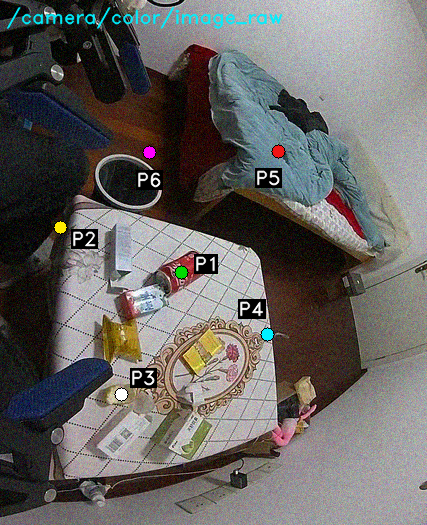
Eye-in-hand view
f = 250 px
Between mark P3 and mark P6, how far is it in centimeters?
125.0 cm.

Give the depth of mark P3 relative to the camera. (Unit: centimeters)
37.6 cm.

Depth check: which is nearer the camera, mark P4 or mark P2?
Mark P2.

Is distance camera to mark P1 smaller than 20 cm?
No.

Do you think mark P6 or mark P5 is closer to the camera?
Mark P5.

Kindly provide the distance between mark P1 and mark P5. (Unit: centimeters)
82.4 cm.

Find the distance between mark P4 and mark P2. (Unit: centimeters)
61.4 cm.

